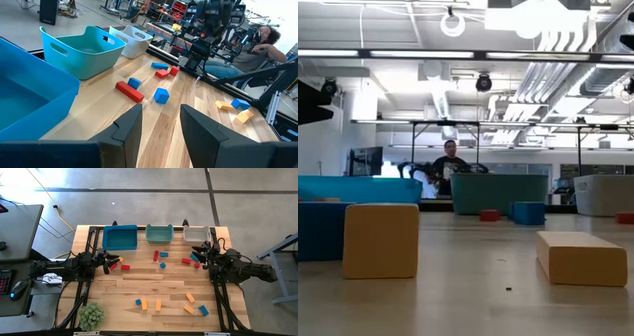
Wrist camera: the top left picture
Estimate the distance between the camera and the table at <204, 105>.
Options: 20.0 inches | 9.6 inches
20.0 inches
Roughly how far is the surface at <148, 146> from the table at <204, 105> in the actual scene?
Options: 6.0 inches | 8.4 inches | 11.9 inches | 16.9 inches
11.9 inches
Looking at this photo, what's the depth of the surface at <121, 18>?
Options: 120.9 inches | 207.2 inches
207.2 inches
Is the surface at <148, 146> located more distant from the camera compared to the surface at <218, 18>?
Options: No | Yes
No
